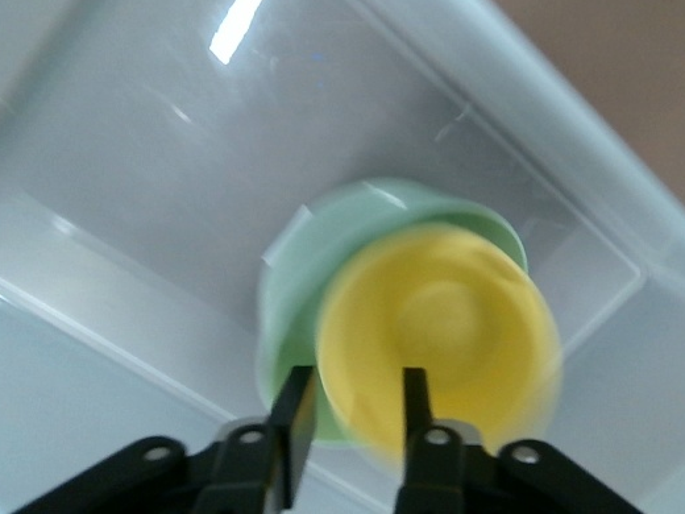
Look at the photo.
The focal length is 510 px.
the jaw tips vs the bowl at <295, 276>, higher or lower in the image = lower
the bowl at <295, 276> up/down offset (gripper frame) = 3.4 cm up
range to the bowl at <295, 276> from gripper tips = 4.8 cm
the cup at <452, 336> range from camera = 18.1 cm
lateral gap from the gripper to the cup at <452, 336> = 3.2 cm to the right
